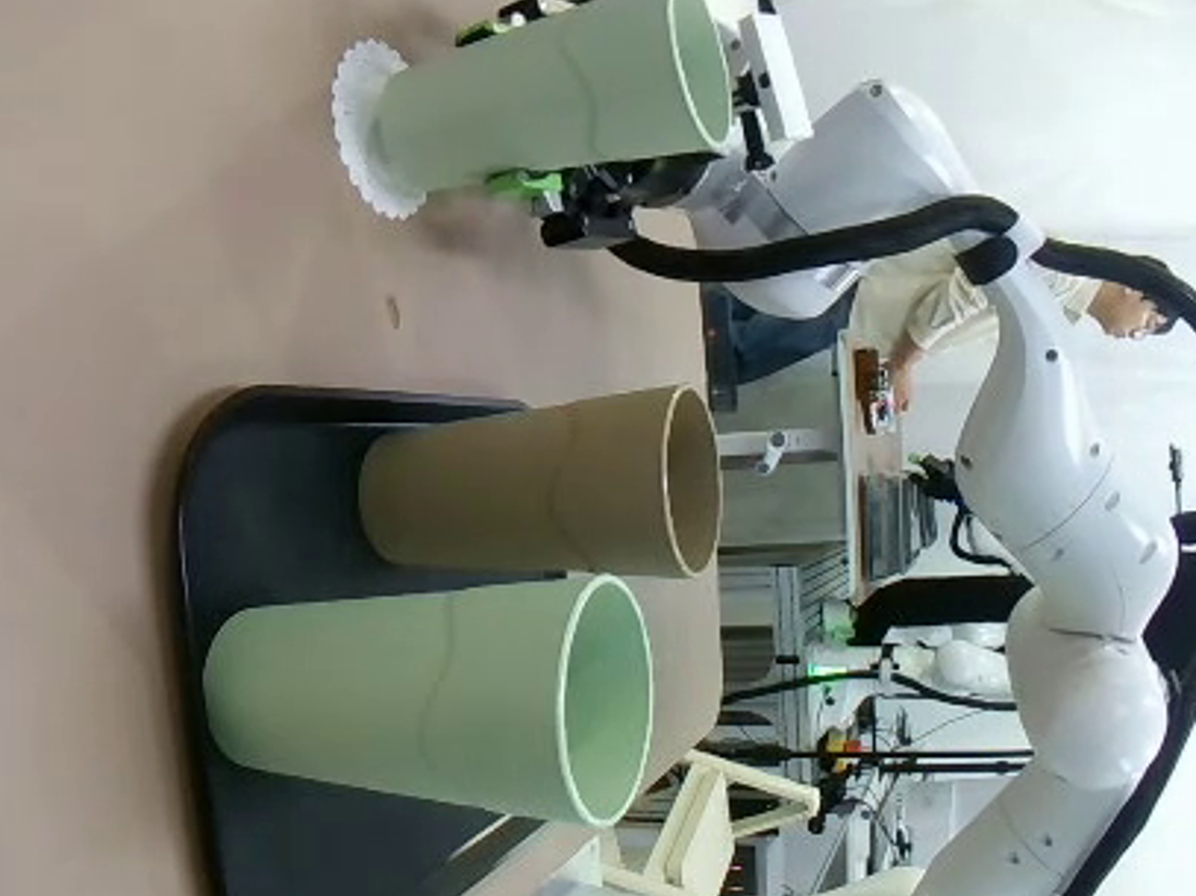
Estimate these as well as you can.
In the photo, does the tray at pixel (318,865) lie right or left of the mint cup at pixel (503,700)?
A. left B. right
A.
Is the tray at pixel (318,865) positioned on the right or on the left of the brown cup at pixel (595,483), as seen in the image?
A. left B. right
A.
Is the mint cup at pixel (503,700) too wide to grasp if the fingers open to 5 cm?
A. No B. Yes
B.
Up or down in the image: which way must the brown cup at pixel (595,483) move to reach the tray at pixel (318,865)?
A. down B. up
A.
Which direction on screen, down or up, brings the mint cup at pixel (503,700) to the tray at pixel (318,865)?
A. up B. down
B.
